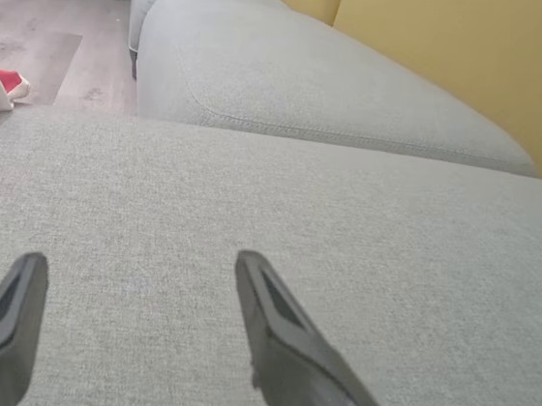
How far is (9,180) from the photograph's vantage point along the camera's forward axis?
26.2 cm

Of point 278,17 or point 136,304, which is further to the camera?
point 278,17

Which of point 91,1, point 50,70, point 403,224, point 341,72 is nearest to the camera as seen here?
point 403,224

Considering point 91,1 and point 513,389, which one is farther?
point 91,1

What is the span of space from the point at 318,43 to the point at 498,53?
0.321 m

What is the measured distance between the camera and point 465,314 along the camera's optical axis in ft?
0.915

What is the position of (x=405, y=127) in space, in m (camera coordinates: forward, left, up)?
(0.727, -0.177, 0.103)

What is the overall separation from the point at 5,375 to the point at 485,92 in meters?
1.050

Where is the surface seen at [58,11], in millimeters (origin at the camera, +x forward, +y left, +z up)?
(2501, 1167, 1095)

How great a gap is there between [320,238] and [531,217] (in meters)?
0.213

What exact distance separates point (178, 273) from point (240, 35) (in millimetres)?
793

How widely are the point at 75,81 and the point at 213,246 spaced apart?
1530 millimetres

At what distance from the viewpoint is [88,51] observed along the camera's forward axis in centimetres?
193.8

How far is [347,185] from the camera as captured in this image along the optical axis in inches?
15.16

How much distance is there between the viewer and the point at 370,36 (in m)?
1.452

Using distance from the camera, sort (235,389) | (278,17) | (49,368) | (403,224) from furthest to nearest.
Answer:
(278,17) > (403,224) > (235,389) > (49,368)

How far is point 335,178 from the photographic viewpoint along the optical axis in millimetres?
395

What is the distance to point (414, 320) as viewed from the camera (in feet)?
0.856

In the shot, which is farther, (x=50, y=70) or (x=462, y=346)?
(x=50, y=70)

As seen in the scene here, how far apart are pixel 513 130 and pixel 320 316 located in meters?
0.798

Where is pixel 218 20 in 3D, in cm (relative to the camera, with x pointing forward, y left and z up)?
(104.5, 11.4, 39.4)

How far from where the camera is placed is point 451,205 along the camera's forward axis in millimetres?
403

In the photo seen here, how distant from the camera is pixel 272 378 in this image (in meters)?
0.084
